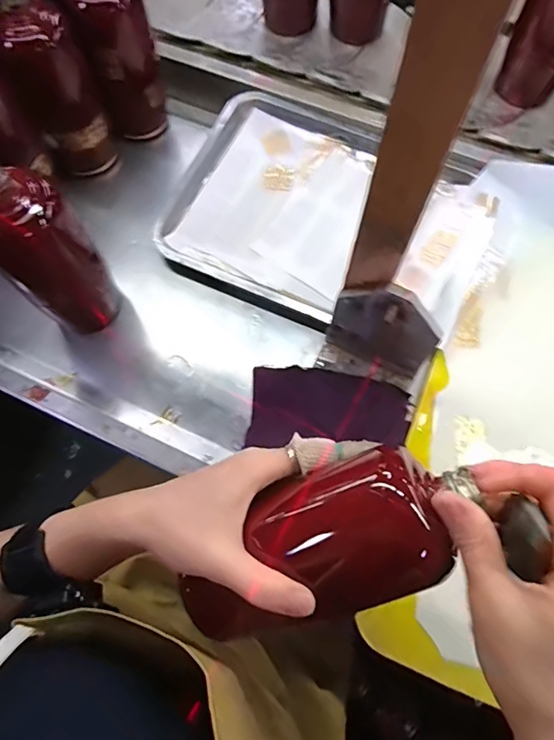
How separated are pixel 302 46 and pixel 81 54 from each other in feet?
0.95

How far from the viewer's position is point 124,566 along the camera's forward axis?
1.540 ft

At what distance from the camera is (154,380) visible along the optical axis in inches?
18.96

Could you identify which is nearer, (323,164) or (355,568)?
(355,568)

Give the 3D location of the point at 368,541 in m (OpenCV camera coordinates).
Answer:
(0.053, 0.099, 0.261)

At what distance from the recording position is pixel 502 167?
52.1 centimetres

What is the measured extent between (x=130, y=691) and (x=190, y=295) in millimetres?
373

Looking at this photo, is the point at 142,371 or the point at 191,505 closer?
the point at 191,505

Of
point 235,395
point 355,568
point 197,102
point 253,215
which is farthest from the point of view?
point 197,102

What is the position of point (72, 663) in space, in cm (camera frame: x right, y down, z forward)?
(-11.6, 16.6, 25.7)

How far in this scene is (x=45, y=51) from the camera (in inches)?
17.86

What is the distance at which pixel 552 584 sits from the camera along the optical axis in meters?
0.22

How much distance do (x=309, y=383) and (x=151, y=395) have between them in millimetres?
165

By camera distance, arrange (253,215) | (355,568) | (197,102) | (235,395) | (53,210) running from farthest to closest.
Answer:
(197,102) > (253,215) > (235,395) > (53,210) > (355,568)

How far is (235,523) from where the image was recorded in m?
0.27

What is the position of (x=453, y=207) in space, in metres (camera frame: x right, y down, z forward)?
(0.203, -0.186, 0.521)

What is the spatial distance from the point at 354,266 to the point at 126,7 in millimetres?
388

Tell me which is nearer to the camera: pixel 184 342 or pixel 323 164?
pixel 184 342

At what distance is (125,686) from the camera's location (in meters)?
0.27

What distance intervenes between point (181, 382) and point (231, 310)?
0.328ft

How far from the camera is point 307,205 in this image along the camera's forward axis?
21.38 inches

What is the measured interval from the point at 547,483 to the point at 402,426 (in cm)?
21.7

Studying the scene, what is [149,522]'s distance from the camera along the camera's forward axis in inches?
11.00
